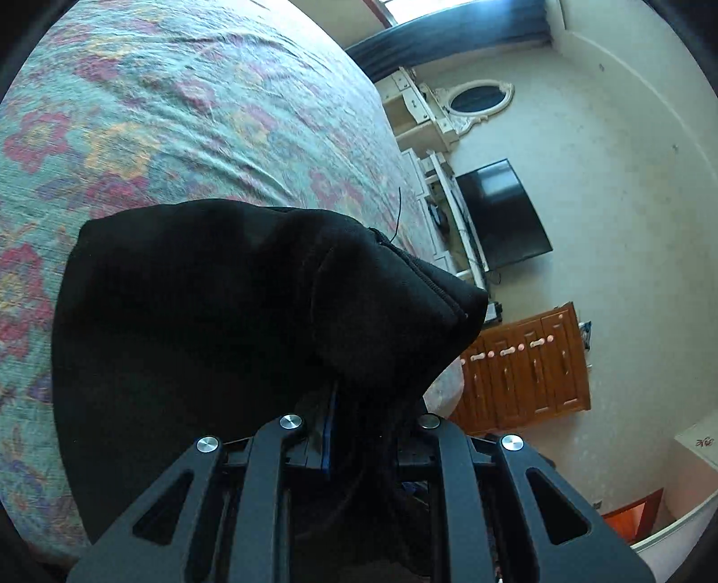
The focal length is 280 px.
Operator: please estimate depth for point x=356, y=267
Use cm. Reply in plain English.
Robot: The distance from the camera to point x=356, y=267 is 10.4 cm.
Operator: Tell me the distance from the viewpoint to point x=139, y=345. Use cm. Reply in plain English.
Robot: Point x=139, y=345 sits 12.0 cm from the camera.
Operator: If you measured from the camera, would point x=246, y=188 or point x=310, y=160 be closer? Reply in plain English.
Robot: Looking at point x=246, y=188 and point x=310, y=160, the camera sits closer to point x=246, y=188.
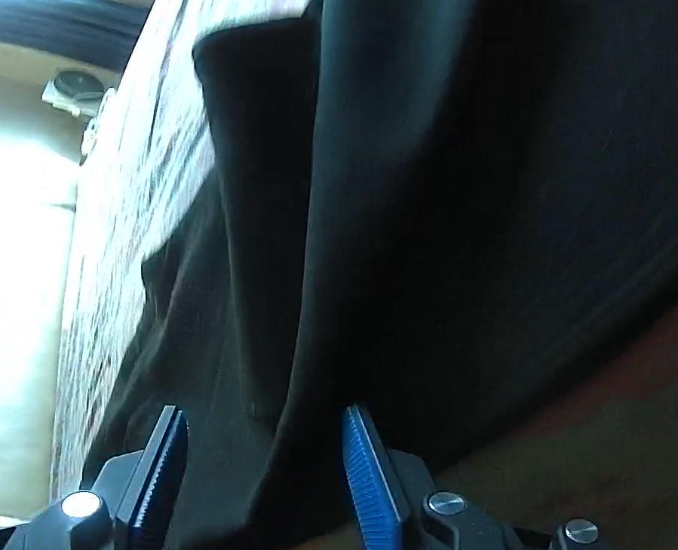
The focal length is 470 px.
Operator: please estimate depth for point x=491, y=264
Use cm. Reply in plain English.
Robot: The distance from the camera to point x=491, y=264 is 13.4 cm.
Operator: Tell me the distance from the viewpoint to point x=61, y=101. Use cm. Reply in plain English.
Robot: Point x=61, y=101 sits 246.8 cm from the camera.
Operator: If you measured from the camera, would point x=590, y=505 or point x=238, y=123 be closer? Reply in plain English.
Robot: Looking at point x=590, y=505 and point x=238, y=123, the camera sits closer to point x=590, y=505.
